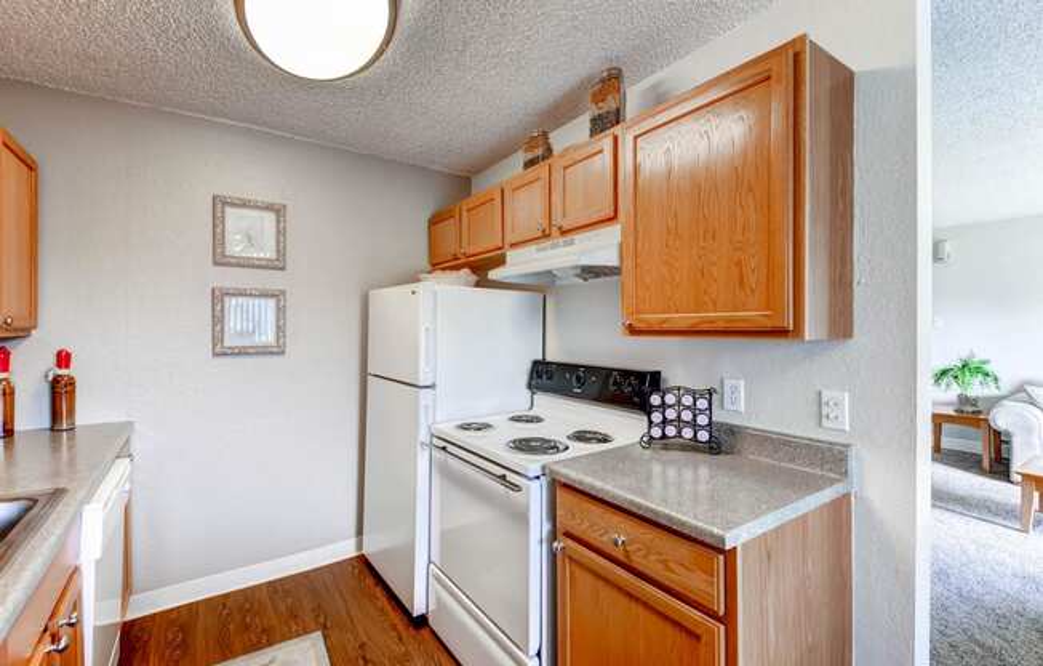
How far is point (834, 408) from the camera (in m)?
1.38
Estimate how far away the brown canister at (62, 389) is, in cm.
190.1
